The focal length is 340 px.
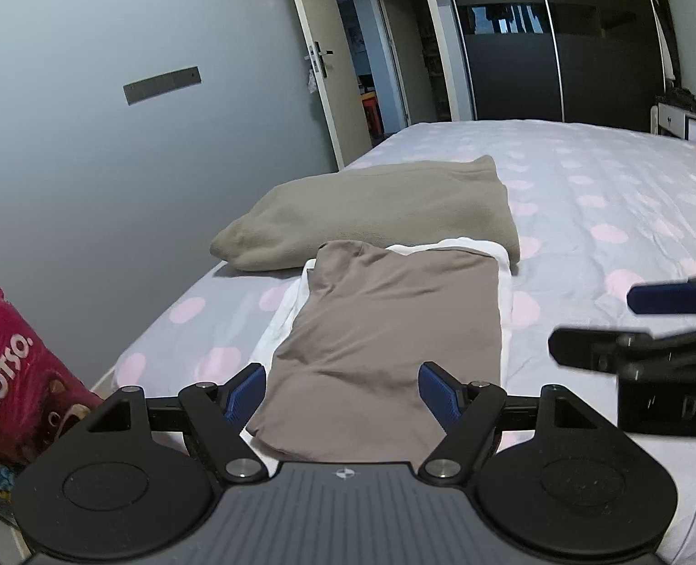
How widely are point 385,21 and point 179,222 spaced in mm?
3241

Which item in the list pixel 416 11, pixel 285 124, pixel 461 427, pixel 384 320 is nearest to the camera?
pixel 461 427

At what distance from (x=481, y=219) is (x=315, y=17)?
2121 mm

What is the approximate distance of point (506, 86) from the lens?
2006mm

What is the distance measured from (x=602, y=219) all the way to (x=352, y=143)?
6.895 ft

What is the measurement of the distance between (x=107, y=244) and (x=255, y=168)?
0.915m

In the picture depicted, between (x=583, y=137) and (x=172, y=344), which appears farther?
(x=583, y=137)

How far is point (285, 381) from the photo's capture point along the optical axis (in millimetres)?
288

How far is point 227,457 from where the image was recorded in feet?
0.205

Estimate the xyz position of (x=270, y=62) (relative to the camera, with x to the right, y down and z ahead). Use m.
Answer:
(-0.451, -1.299, 1.671)

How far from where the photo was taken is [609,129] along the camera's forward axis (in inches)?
44.83

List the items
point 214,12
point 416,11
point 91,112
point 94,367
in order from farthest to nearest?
point 416,11 → point 214,12 → point 94,367 → point 91,112

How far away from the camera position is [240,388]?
11.3 centimetres

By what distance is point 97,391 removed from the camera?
1073mm

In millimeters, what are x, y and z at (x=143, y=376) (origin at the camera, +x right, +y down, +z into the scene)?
(-309, 140, 434)

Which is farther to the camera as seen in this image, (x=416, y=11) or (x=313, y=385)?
(x=416, y=11)

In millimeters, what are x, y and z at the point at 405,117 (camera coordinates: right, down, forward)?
(644, -1864, 3498)

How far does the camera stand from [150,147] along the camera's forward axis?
1202 mm

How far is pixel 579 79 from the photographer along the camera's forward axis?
1.668m

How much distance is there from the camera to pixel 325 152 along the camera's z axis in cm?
224.7

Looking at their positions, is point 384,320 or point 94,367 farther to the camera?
point 94,367

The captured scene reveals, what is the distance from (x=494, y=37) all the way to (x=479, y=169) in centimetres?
214.6

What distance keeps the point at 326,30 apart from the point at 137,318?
213.0 cm
